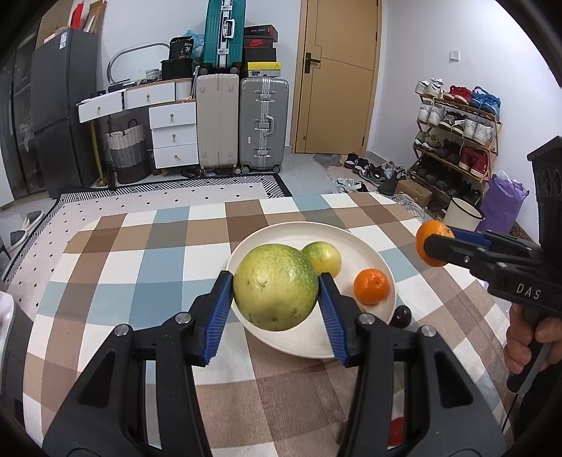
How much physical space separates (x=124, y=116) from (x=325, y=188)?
1.913 metres

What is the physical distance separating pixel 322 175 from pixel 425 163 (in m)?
0.928

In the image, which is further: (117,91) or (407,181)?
(407,181)

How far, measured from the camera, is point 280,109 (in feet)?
4.708

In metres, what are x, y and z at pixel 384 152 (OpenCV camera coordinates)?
(1.272, -0.799, 2.205)

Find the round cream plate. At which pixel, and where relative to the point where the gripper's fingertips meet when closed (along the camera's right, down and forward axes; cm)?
(365, 246), offset (12.4, 0.1, 14.9)

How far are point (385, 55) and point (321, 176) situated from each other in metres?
1.845

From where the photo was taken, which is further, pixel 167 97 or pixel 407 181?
pixel 407 181

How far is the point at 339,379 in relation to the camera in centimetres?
15.7

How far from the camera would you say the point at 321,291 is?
0.362ft

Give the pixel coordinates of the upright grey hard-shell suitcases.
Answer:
(263, 123)

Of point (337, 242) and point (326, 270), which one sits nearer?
point (326, 270)

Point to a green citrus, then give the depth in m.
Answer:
(276,287), 0.098 m

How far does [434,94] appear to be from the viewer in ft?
3.503

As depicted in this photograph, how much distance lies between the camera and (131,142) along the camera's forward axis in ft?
4.214

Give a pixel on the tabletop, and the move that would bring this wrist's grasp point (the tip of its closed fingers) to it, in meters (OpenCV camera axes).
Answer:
[147,253], offset (-0.186, 0.013, 0.142)

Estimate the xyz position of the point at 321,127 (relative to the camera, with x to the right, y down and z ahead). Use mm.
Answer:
(499, -1021, 2183)

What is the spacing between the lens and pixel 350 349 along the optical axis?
69 millimetres

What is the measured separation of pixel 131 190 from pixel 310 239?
155.5cm

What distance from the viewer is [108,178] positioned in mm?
1406

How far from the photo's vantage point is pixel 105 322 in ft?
0.562
